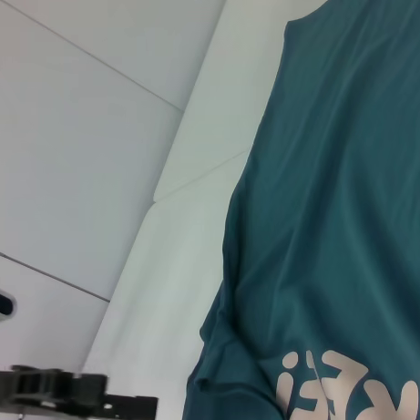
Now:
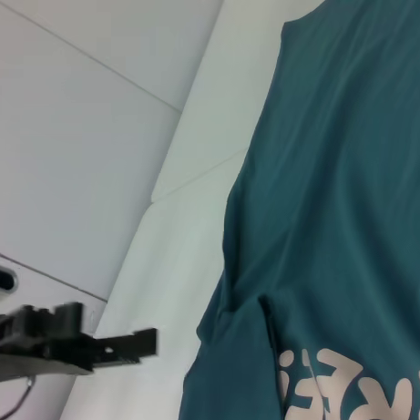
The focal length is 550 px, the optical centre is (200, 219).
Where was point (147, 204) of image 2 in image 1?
[149, 204]
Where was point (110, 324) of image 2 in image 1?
[111, 325]
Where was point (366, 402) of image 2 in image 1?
[372, 404]
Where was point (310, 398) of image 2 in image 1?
[314, 400]
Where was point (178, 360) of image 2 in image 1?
[180, 361]
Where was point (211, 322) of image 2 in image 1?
[214, 325]
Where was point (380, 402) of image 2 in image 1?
[386, 404]
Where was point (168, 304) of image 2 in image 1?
[170, 305]
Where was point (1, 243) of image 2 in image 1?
[2, 243]
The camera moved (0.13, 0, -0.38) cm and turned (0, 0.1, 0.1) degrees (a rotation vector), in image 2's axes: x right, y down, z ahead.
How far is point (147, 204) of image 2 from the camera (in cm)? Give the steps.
Match in image 1: (149, 204)
Lens distortion: small
Corrected for the turn = (149, 204) rotated by (0, -0.1, -0.1) degrees = (148, 204)
Shift in x = 148 - 147 = 1 px, too small to triangulate
Depth ~ 99.7 cm
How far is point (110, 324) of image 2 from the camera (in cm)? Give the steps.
Match in image 1: (111, 325)
Lens distortion: small
Corrected for the turn = (111, 325) rotated by (0, -0.1, -0.1) degrees = (110, 325)
Shift in y = 325 - 324 = 1 px, too small to triangulate
Depth ~ 85.3 cm
